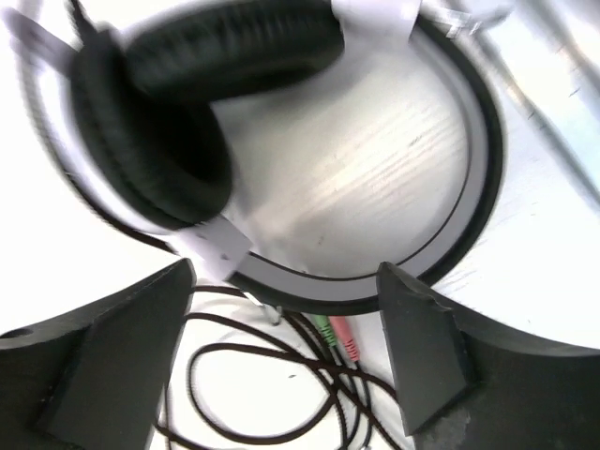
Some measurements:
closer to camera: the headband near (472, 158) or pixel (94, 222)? the headband near (472, 158)
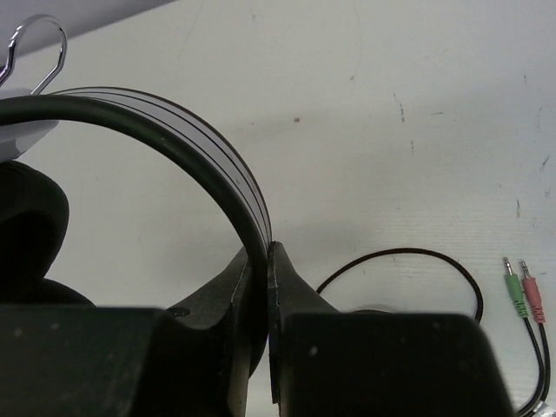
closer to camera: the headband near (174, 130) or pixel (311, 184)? the headband near (174, 130)
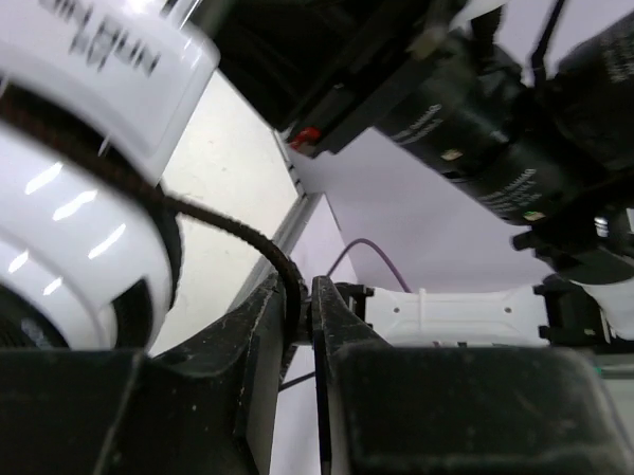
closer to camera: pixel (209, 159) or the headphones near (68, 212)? the headphones near (68, 212)
